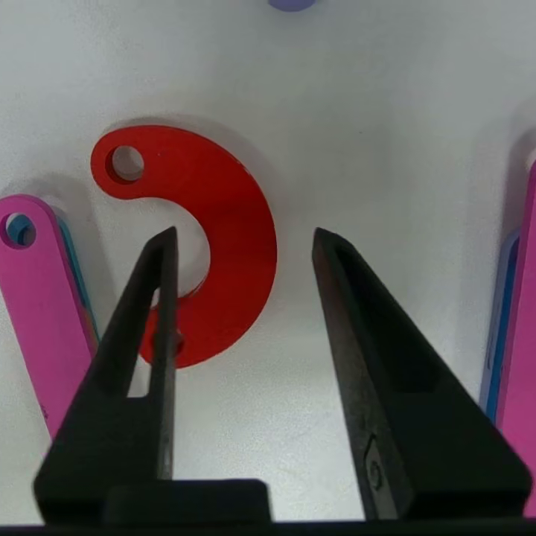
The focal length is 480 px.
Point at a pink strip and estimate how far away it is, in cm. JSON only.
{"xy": [33, 269], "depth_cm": 12.9}
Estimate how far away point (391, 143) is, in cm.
12.8
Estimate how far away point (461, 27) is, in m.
0.120
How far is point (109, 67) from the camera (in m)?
0.125
